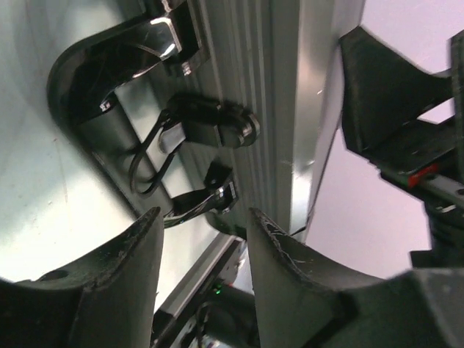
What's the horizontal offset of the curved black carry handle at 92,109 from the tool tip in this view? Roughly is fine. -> left: 4 cm
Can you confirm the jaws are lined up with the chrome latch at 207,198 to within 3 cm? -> no
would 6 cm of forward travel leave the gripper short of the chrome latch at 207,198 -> no
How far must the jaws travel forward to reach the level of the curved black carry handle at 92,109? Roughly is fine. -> 2 cm
